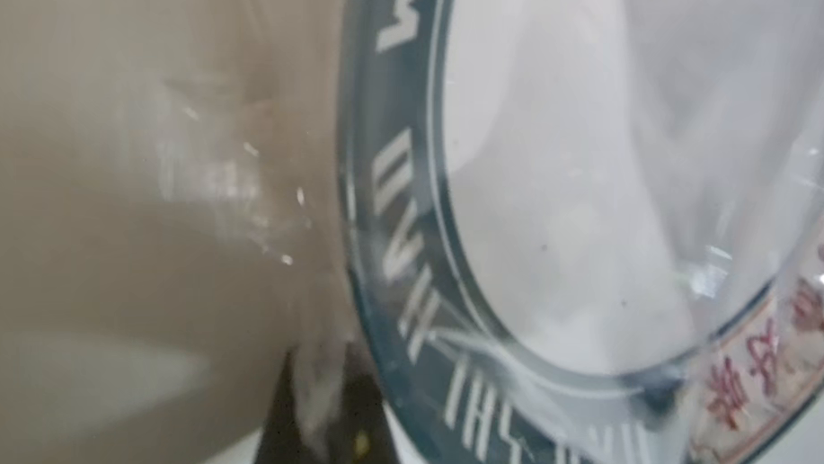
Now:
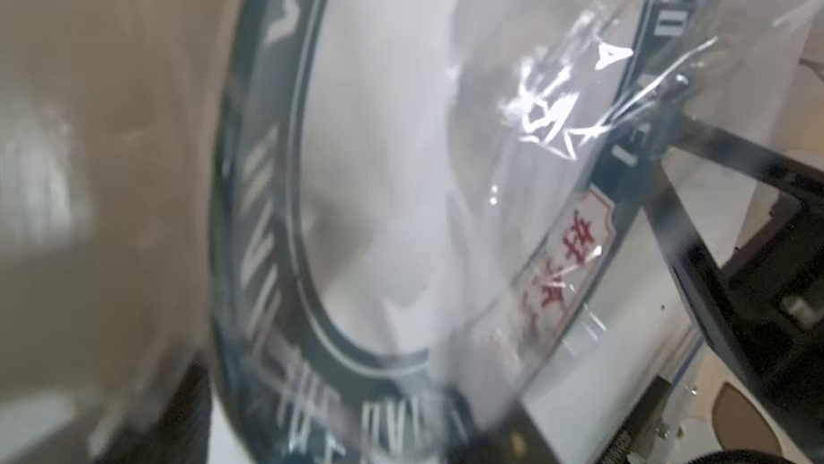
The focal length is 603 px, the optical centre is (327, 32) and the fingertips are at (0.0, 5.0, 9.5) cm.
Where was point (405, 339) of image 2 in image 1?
[609, 360]
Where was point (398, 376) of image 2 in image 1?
[602, 399]
